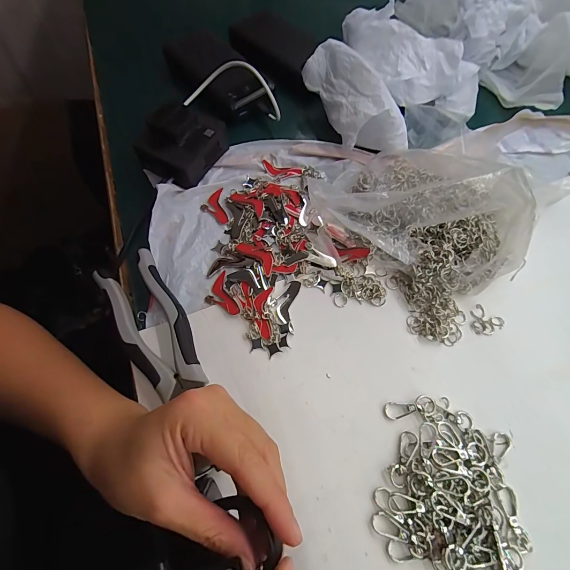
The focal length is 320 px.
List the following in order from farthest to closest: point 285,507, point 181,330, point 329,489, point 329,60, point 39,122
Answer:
point 39,122 → point 329,60 → point 181,330 → point 329,489 → point 285,507

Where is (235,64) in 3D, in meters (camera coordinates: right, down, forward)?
(-0.053, -0.235, 0.339)

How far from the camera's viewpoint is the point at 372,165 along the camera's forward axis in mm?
326

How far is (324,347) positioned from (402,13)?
51.7 cm

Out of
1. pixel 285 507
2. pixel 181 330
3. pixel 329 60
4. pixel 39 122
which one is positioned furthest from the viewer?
pixel 39 122

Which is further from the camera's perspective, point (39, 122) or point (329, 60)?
point (39, 122)

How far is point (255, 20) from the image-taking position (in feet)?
1.481

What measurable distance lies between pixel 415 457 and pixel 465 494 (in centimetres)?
3.8

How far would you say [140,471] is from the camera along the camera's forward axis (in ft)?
0.543

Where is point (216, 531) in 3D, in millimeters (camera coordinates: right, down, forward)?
(-34, 124, 160)

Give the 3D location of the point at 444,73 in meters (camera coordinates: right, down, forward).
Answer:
(0.177, -0.236, 0.355)

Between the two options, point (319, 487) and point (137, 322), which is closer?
point (319, 487)

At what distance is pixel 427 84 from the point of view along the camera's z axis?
36.1cm

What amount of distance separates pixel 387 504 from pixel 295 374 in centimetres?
11.2

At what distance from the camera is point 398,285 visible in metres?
0.304

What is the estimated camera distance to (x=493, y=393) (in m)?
0.267

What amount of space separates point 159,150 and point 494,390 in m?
0.389

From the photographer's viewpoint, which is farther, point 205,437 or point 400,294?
point 400,294

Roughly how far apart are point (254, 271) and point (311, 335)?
0.081 m

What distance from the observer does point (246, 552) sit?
15.9 cm

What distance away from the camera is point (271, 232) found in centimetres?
32.0

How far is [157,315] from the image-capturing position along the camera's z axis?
0.949ft

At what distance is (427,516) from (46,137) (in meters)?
0.988
